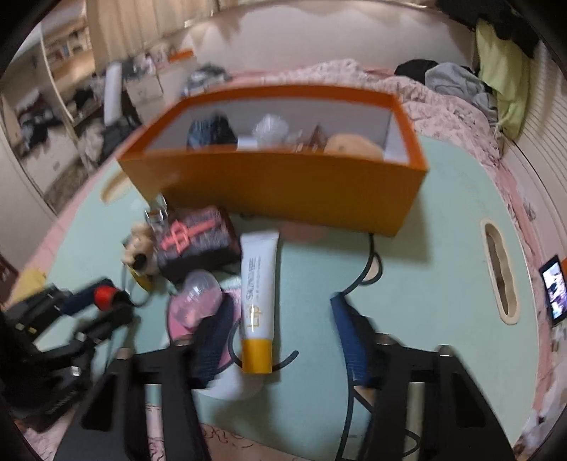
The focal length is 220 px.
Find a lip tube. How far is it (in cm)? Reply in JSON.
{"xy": [258, 245], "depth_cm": 14.6}
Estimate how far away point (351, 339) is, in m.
0.085
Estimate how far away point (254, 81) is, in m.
1.057
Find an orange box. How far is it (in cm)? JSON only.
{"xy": [337, 189], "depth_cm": 12.5}
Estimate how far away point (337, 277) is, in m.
0.140
